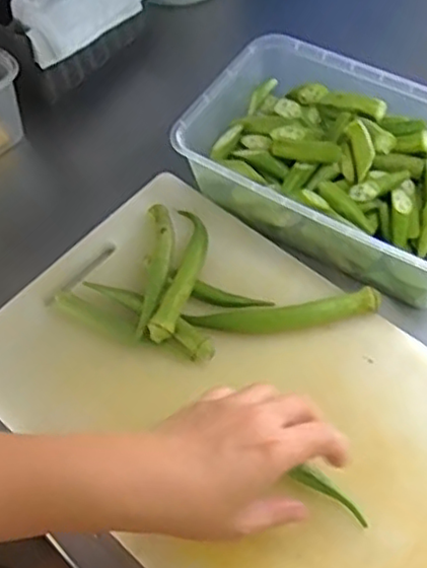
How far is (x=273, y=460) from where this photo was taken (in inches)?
14.57

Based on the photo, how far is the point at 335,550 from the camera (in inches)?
16.89

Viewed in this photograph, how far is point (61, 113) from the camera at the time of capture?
2.194 ft

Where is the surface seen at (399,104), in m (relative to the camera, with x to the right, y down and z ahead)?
(0.152, -0.146, 0.569)

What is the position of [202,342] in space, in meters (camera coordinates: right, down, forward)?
(-0.008, 0.043, 0.504)

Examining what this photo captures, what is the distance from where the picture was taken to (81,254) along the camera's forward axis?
0.572 metres

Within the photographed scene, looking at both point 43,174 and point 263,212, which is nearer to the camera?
point 263,212

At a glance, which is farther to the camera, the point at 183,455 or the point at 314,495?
the point at 314,495

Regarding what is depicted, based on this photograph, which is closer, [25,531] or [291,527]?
[25,531]

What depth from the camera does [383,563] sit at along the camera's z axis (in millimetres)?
424

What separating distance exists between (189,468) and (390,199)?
275 millimetres

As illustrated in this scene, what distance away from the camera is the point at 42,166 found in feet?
2.275

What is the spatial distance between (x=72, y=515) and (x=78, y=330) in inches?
7.87

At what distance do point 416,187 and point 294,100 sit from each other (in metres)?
0.136

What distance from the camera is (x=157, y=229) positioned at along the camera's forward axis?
1.772 feet

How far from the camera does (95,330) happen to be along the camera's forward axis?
51.7cm

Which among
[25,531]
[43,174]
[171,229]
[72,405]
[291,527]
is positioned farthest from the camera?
[43,174]

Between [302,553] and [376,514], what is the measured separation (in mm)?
55

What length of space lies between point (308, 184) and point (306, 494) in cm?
24.3

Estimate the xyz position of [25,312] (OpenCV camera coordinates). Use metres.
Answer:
(-0.148, 0.023, 0.536)

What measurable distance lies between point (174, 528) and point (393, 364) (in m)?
0.218

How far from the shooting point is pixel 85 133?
2.316 ft

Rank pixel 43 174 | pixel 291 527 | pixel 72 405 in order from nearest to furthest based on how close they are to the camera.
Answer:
1. pixel 291 527
2. pixel 72 405
3. pixel 43 174
